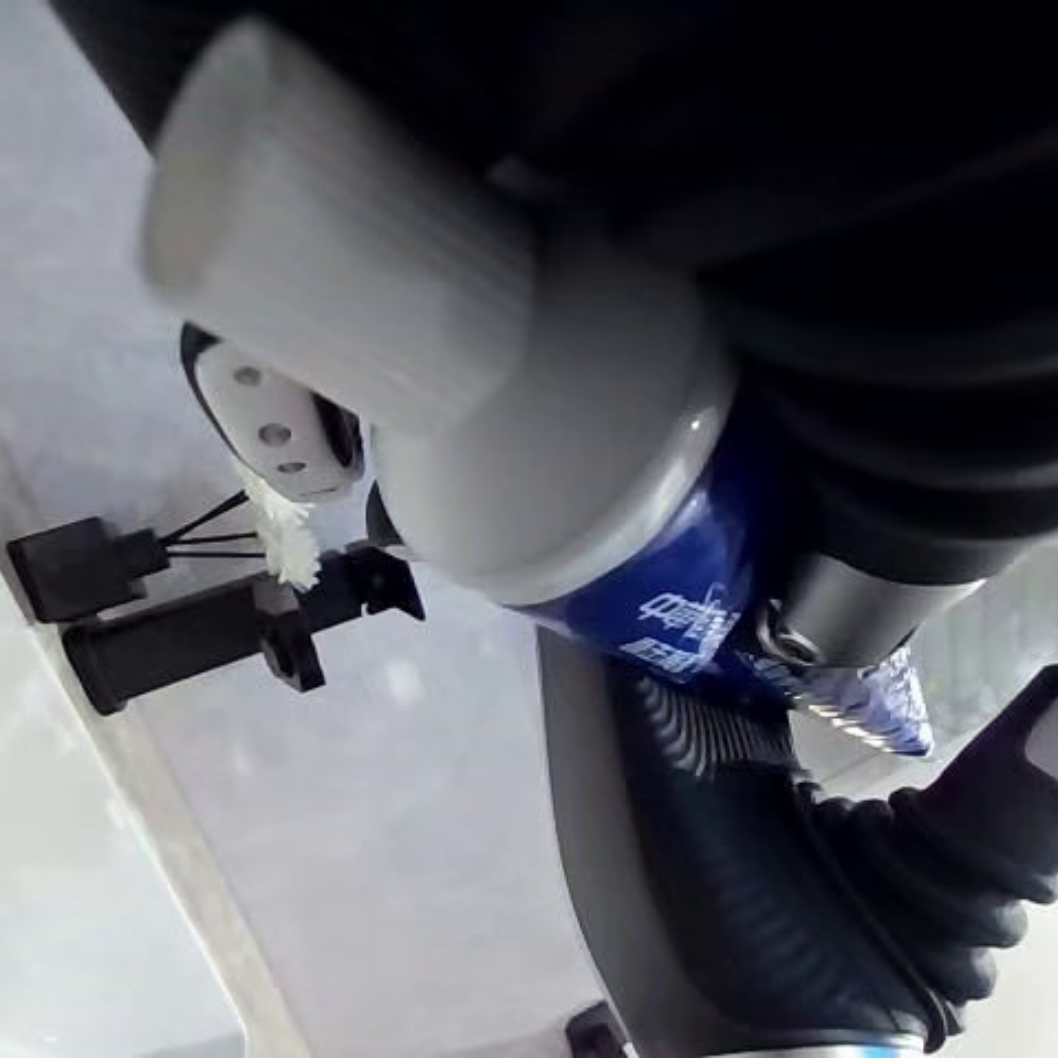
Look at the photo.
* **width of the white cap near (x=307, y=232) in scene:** 22 millimetres
